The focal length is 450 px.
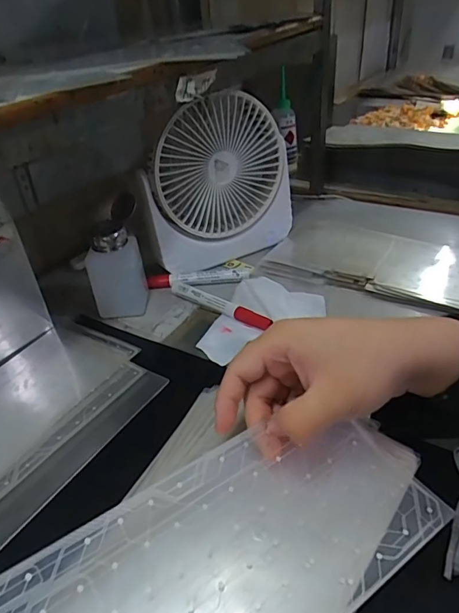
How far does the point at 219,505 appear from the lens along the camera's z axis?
262mm

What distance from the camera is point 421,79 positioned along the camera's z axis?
1.454 meters

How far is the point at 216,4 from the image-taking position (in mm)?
785

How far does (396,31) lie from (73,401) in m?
1.757

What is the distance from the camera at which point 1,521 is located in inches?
12.40

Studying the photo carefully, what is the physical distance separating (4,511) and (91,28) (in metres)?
0.594

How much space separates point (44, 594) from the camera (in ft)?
0.711

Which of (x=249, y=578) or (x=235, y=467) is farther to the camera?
(x=235, y=467)

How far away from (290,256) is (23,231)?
372 millimetres

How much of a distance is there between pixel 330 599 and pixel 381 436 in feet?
0.373

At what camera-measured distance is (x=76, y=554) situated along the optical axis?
22.9 cm

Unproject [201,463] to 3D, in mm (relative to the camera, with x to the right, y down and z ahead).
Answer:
(-17, 96, 272)

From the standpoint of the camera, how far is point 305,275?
55.6cm

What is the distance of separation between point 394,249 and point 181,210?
0.274 meters

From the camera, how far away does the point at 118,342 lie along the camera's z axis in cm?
47.2

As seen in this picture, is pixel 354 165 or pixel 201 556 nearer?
pixel 201 556

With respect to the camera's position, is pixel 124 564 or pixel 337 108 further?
pixel 337 108

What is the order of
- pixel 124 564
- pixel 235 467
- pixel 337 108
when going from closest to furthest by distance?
pixel 124 564 < pixel 235 467 < pixel 337 108

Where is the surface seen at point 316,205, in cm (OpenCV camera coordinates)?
(14.0, -16.1, 72.5)

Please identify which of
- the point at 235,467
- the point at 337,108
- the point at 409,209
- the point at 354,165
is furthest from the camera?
the point at 337,108

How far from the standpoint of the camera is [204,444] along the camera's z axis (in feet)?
1.021

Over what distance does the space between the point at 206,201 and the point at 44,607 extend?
1.469ft

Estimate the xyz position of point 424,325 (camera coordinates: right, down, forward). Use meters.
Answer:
(0.125, 0.012, 0.290)
